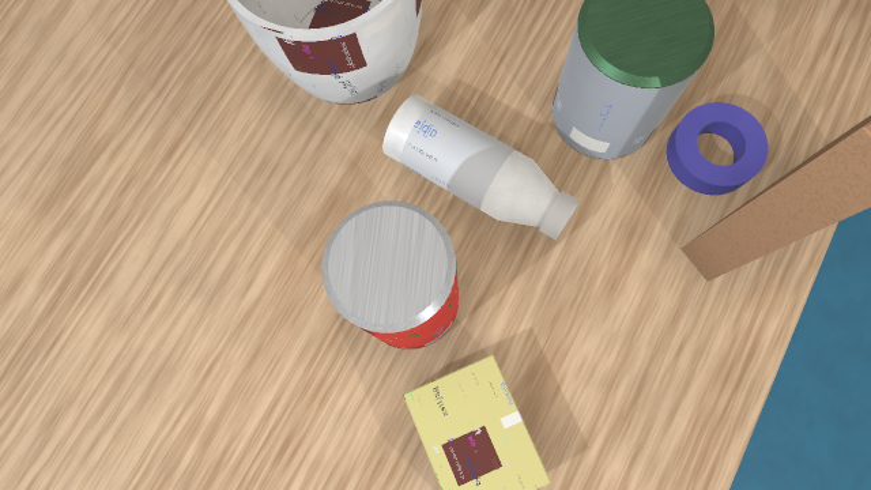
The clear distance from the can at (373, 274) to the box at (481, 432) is 0.9 inches.
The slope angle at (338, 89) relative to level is 81°.
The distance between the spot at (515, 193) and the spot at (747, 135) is 6.6 inches.
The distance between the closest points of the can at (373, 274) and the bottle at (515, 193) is 1.6 inches.
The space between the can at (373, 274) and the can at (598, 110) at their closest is 4.8 inches.
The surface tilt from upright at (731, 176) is 90°.
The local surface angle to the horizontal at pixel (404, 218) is 0°.
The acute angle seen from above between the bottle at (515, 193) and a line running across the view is 33°.
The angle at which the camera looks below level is 76°.
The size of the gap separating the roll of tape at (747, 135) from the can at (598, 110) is 0.5 inches.
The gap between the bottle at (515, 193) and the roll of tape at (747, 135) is 3.0 inches.
